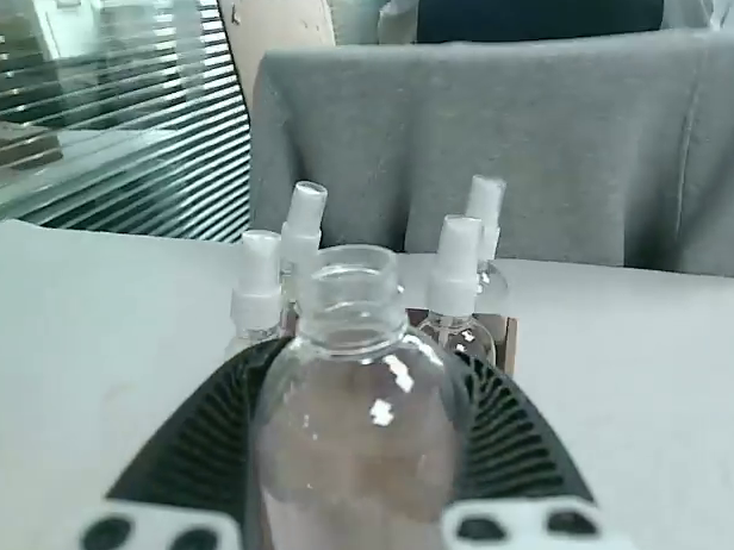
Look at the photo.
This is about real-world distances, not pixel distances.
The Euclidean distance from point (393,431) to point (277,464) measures 24 mm.
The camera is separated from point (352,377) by 106 mm.
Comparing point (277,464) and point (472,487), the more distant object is point (277,464).
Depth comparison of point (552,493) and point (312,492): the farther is point (312,492).
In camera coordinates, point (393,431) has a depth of 105 mm.
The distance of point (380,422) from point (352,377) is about 10 mm.
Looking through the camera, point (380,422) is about 105 mm away.
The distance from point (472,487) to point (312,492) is 37 mm.
